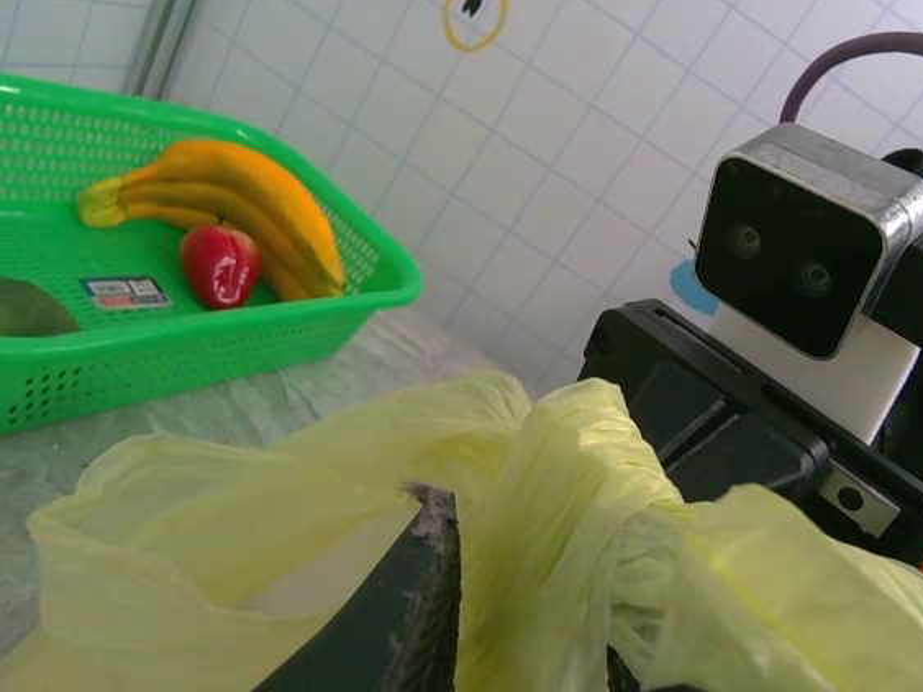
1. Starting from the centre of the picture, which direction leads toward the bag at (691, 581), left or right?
Right
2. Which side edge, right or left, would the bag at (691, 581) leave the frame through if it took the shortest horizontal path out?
Right
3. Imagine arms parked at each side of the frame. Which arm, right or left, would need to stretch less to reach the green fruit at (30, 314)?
Left
